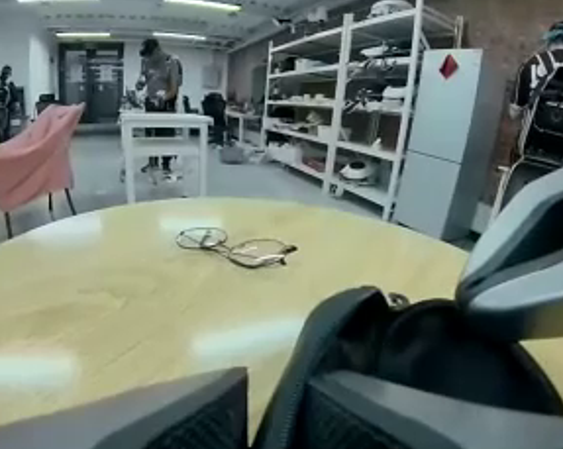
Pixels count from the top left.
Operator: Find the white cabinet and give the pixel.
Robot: (438, 163)
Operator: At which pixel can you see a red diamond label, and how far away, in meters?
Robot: (446, 65), 2.0 meters
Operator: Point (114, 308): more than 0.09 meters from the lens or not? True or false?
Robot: True.
